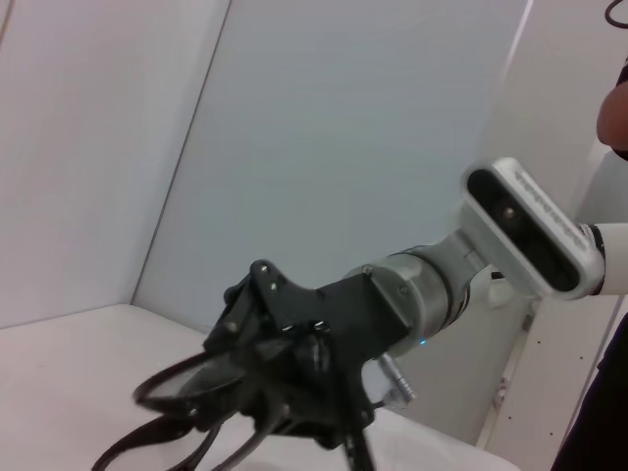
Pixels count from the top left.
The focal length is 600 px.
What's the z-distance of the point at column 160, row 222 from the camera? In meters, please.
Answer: 0.877 m
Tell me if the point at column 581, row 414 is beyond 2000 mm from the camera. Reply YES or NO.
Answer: NO
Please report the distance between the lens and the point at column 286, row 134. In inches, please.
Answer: 32.7 in
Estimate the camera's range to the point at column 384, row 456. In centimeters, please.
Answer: 65.1 cm
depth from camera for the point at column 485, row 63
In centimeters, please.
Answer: 77.5 cm
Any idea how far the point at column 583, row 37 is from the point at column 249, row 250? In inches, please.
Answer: 52.7 in
